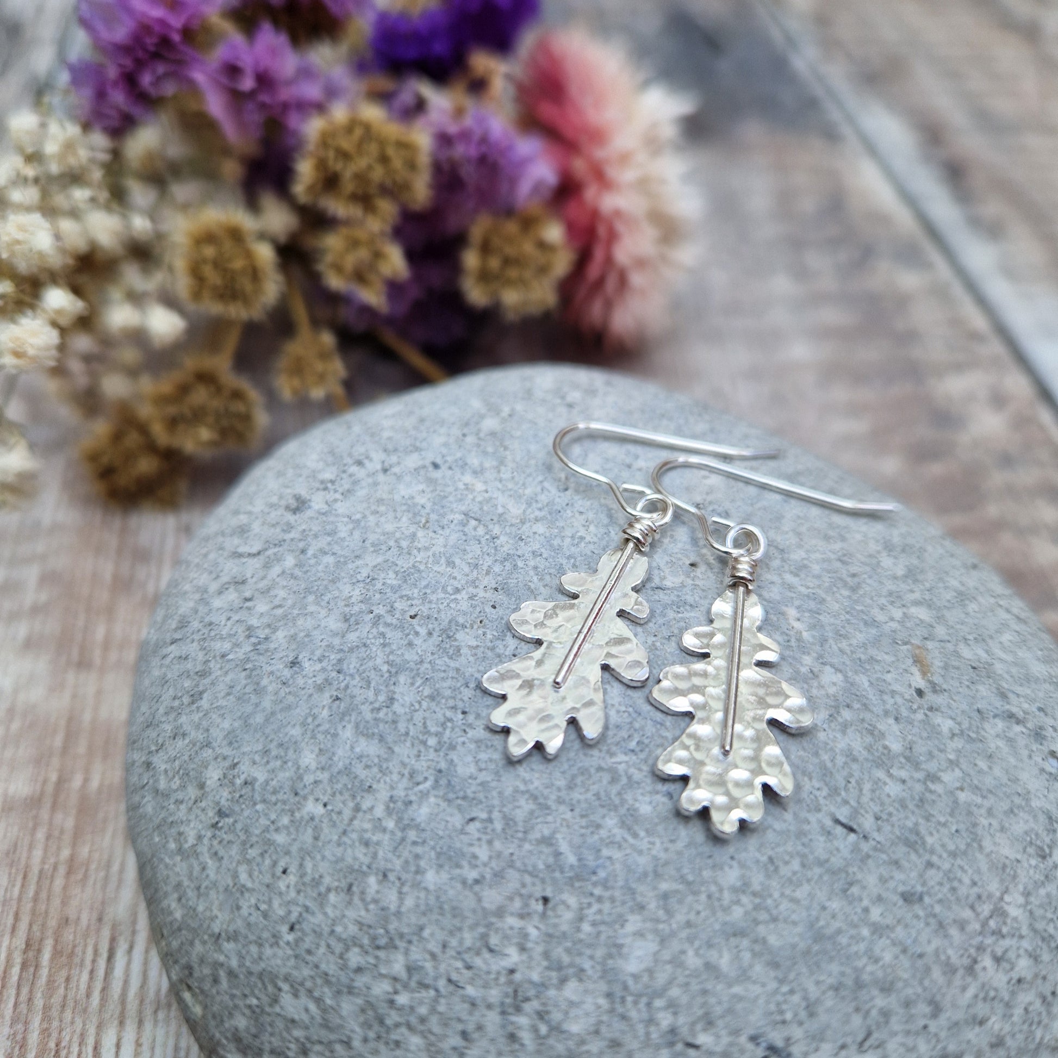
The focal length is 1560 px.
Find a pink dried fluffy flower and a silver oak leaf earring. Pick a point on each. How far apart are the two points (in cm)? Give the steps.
Pink dried fluffy flower: pixel (611, 180), depth ~ 17.2 cm
Silver oak leaf earring: pixel (733, 673), depth ~ 12.4 cm
Offset across the image ~ 5.1 cm
Depth offset = 17.2 - 12.4 = 4.8 cm
Distance = sqrt(offset across the image**2 + depth offset**2) = sqrt(5.1**2 + 4.8**2) = 7.0 cm
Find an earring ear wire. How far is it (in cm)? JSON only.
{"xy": [761, 484], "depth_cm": 14.1}
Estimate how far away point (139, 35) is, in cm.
14.9
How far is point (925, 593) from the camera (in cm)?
13.3
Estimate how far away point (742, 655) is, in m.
0.126
